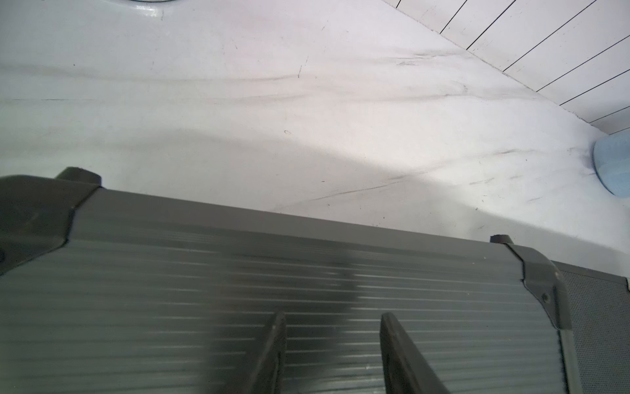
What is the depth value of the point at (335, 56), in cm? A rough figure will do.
25 centimeters.
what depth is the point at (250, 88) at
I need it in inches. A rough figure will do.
9 inches.
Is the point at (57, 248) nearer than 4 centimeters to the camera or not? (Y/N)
N.
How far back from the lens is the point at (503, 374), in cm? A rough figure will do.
14 centimeters.
